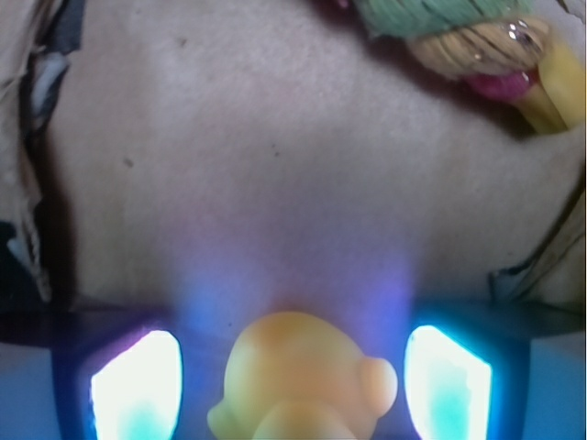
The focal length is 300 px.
what's the real distance the point at (14, 102) to the point at (371, 84)
[A] 5.0 inches
[B] 2.6 inches
Answer: B
Tell me the distance between the point at (132, 247) and the point at (153, 237). Answer in inches.
Answer: 0.2 inches
Q: distance between the point at (121, 219) and the point at (126, 65)?
[A] 2.6 inches
[B] 1.2 inches
[C] 1.8 inches
[D] 4.0 inches
Answer: B
Range to the point at (153, 237)?
[A] 10.2 inches
[B] 2.4 inches
[C] 1.2 inches
[D] 5.0 inches
Answer: B
Could you estimate how far the point at (126, 65) is from the camera?
[A] 2.1 inches
[B] 3.9 inches
Answer: A
